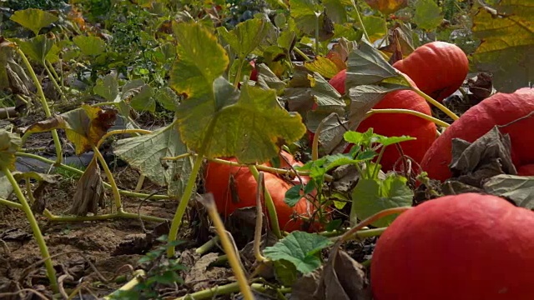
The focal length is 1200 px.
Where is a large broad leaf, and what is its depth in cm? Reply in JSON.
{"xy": [225, 105], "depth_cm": 202.2}
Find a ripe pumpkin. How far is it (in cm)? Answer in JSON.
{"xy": [249, 191], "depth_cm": 249.9}
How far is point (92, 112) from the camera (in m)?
2.472
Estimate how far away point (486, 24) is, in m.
2.443
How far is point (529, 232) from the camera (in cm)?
186.5
